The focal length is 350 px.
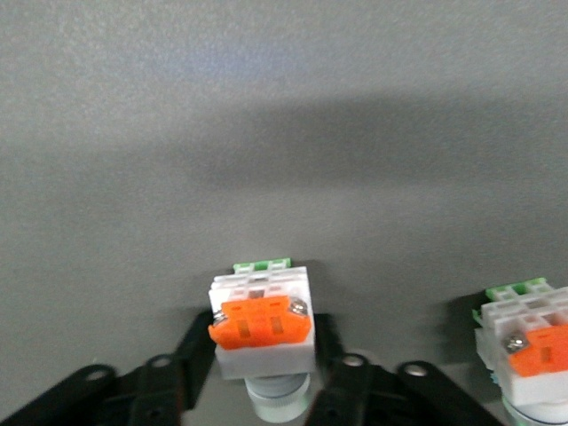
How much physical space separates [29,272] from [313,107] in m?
0.141

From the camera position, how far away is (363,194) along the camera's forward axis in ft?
0.437

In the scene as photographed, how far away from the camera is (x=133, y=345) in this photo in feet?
0.533

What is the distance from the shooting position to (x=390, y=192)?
0.133 meters

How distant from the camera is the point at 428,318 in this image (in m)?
0.152

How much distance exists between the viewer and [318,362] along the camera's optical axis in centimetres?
13.3

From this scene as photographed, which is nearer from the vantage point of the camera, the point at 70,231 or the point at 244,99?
the point at 244,99

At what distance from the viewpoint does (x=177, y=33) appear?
0.115 meters

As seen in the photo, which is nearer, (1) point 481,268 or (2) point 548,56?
(2) point 548,56

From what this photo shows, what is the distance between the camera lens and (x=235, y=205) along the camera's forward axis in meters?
0.136

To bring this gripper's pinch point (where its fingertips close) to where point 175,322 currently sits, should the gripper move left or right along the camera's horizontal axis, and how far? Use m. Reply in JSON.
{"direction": "left", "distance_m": 0.041}

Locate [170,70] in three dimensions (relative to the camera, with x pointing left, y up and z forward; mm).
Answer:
(40, 51, 119)

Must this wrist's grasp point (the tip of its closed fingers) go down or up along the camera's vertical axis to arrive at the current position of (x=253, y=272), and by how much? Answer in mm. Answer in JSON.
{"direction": "up", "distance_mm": 40}

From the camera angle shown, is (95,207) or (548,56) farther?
(95,207)

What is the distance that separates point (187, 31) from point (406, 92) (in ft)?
0.255

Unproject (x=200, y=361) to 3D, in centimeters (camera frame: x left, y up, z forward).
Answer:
(3.6, -6.0, 14.1)

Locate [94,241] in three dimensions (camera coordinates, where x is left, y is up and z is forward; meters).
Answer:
(0.081, -0.011, 0.144)

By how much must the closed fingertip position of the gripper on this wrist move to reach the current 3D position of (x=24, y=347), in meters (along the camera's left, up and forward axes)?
(0.116, -0.001, 0.000)

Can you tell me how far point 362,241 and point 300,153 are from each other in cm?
4.4

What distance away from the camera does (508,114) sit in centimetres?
12.2

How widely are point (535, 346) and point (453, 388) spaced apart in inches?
1.83

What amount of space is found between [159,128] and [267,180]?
0.044m

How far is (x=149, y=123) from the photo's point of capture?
126 millimetres

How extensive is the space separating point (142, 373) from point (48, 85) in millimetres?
106

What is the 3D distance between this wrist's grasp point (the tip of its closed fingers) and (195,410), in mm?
54
